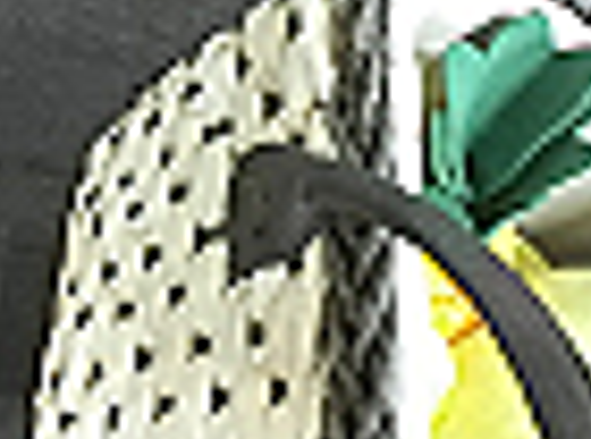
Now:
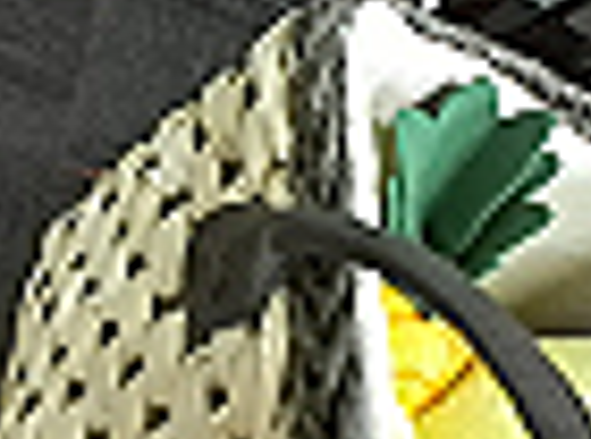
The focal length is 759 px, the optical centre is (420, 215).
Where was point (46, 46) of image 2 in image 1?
out of view
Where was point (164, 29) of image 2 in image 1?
out of view
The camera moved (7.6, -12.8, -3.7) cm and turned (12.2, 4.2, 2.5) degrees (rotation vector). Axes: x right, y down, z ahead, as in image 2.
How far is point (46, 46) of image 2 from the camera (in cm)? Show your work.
In image 1: out of view, so can't triangulate
Estimated depth ≈ 93.5 cm
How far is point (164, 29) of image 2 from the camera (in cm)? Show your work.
In image 1: out of view, so can't triangulate
Estimated depth ≈ 106.1 cm
